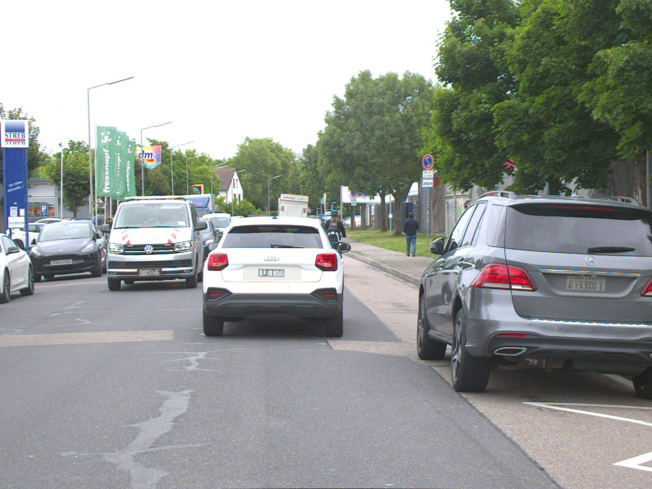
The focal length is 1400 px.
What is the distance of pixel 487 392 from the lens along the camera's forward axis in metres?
12.0

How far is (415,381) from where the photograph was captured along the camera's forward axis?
13.2 meters

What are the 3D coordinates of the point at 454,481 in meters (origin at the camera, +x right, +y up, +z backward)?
(0.74, -1.37, -8.11)

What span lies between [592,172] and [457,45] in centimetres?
970

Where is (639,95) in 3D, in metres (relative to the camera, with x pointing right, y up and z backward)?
(5.32, 2.52, -23.68)

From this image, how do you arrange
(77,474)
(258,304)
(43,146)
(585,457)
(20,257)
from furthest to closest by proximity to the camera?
(43,146) → (20,257) → (258,304) → (585,457) → (77,474)

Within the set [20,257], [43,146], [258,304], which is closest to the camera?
[258,304]

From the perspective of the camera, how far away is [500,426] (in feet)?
34.3

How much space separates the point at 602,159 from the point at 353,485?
27.6 meters

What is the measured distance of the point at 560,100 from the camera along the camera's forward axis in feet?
110

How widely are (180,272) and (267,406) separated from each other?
18470 mm

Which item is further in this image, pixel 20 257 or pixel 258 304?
pixel 20 257

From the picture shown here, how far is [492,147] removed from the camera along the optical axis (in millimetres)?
42173

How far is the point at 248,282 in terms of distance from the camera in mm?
16721

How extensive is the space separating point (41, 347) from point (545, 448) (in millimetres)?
8707

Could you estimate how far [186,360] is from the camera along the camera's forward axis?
14599mm

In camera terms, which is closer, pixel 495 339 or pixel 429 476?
pixel 429 476

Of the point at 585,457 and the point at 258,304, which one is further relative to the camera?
the point at 258,304

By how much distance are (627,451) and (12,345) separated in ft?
31.3

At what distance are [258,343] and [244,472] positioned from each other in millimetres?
8504

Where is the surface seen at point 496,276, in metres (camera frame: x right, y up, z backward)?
(1.43, -0.27, -11.72)

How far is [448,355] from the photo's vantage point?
15.0 meters

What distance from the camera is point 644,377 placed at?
1166 centimetres
